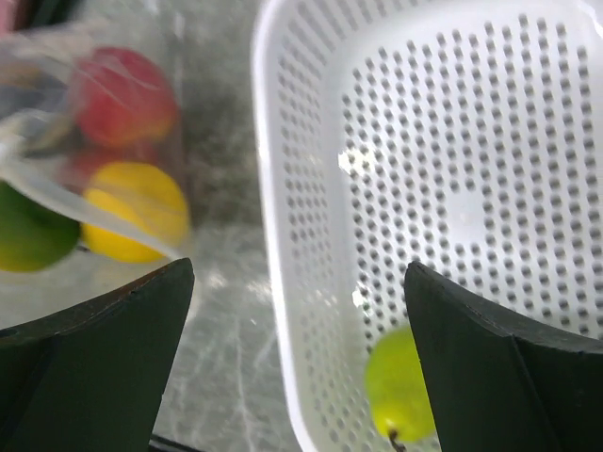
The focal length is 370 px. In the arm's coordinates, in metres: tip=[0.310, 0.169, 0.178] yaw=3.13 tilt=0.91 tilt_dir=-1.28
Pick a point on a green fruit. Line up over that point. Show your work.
Green fruit: at (33, 235)
Spot straight below the gripper: (376, 243)
Gap right in the image ≈ -0.202 m
Gap up in the image ≈ 0.009 m
Image right, in the arm's axes = (cos(yaw), sin(yaw)) = (cos(3.13), sin(3.13)) = (-1.000, 0.012)
Image up, in the arm's axes = (-sin(yaw), cos(yaw)) = (-0.012, -1.000)
Move = gap right × image right + gap up × image up = -0.202 × (-1.000, 0.012) + 0.009 × (-0.012, -1.000) = (0.202, -0.011) m
New position = tip + move = (0.310, 0.169) + (0.202, -0.011) = (0.512, 0.158) m
Distance to move = √(0.202² + (-0.011)²) = 0.202 m
Lined up before moving (within 0.02 m)? 0.202 ≥ 0.02, so no
